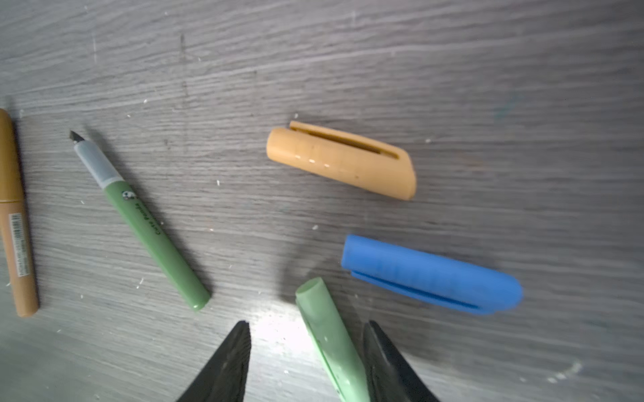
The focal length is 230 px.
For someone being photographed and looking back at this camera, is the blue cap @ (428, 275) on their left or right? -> Left.
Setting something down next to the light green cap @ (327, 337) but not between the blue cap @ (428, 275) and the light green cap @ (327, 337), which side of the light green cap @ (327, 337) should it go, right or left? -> Left.
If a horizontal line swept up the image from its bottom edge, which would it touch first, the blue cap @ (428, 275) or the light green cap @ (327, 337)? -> The light green cap.
